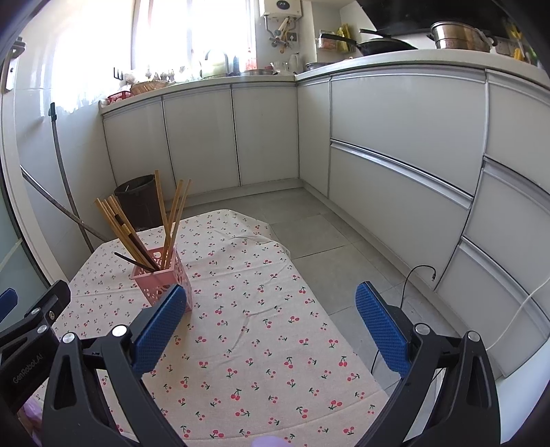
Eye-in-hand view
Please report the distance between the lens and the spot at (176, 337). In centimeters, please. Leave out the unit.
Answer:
28.7
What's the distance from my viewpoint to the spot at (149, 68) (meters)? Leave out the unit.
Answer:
1.161
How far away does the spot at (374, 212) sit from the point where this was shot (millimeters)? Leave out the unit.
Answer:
767
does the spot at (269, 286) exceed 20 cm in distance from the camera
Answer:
Yes
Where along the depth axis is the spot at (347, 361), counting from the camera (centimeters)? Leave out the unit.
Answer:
24.1
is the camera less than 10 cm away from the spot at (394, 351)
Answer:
Yes
